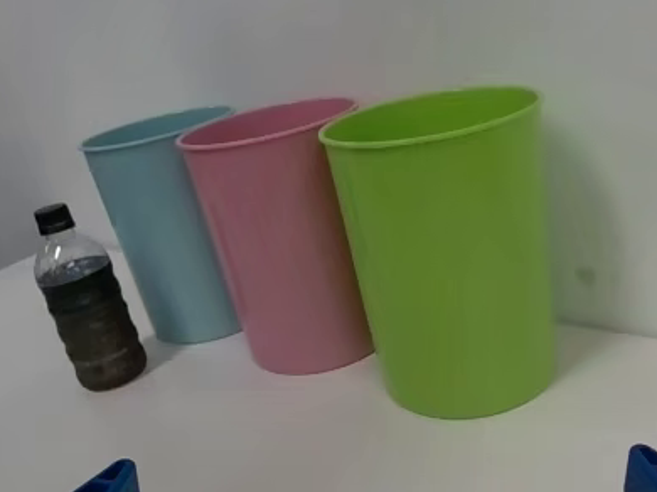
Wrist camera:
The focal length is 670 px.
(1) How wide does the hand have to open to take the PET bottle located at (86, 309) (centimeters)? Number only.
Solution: 6.8
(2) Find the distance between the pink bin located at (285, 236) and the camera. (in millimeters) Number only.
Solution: 546
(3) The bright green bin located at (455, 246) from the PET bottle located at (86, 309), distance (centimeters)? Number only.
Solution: 37.6
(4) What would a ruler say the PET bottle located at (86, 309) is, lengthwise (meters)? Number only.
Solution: 0.189
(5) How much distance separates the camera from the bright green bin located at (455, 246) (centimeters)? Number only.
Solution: 44.7
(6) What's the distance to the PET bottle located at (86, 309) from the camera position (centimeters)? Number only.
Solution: 62.5
